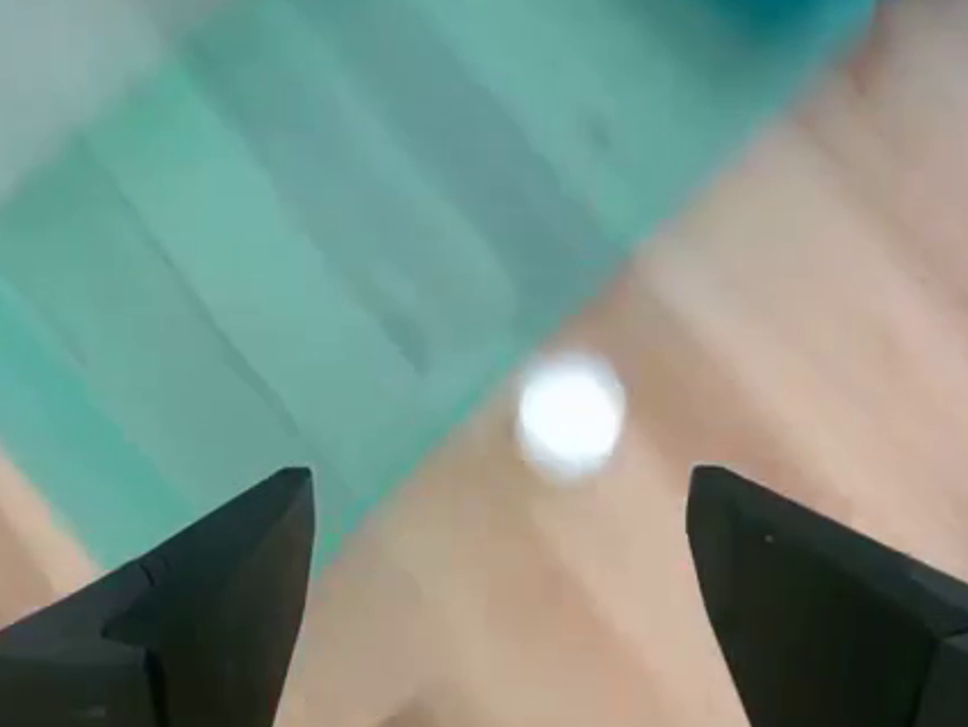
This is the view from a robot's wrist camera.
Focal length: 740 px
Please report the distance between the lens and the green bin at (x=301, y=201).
27.2 cm.
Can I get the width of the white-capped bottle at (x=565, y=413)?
3.8 cm.
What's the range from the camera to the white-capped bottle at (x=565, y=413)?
25.7 cm.
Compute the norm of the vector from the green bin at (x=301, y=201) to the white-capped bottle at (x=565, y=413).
12.2 cm.
